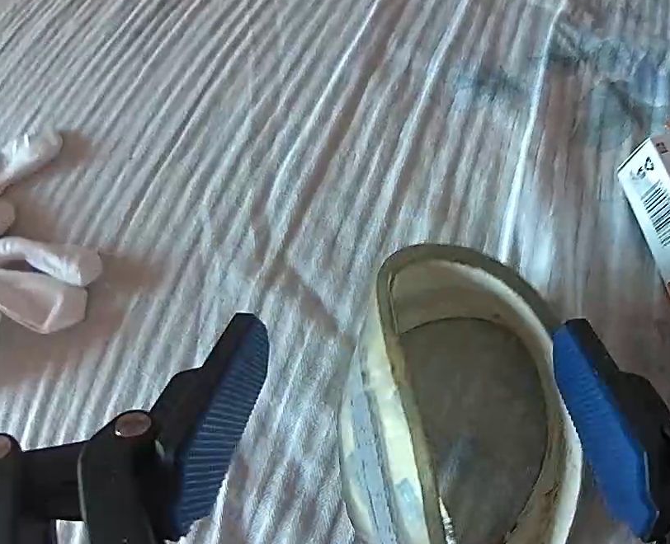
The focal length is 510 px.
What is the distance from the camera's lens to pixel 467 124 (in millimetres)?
197

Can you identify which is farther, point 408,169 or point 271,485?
point 408,169

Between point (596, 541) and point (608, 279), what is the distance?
0.325 ft

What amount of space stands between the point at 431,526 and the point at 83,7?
0.967 feet

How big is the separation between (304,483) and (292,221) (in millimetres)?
93

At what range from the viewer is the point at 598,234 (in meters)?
0.178

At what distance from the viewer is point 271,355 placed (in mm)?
171

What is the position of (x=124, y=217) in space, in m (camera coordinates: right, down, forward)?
(-0.085, -0.019, 0.191)

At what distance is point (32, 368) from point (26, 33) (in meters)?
0.193

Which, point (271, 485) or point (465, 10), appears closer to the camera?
point (271, 485)

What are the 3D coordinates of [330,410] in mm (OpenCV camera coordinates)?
(-2, 46, 164)

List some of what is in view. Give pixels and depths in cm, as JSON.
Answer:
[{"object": "tape roll", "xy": [461, 450], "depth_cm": 15.7}, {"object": "table", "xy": [284, 5], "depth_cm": 22.6}]

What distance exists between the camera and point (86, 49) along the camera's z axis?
22.4 centimetres

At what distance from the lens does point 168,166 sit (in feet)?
0.648

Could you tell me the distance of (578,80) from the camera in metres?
0.203

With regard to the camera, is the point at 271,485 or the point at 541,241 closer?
the point at 271,485

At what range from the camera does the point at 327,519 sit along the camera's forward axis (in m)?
0.152

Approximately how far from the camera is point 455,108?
0.653ft
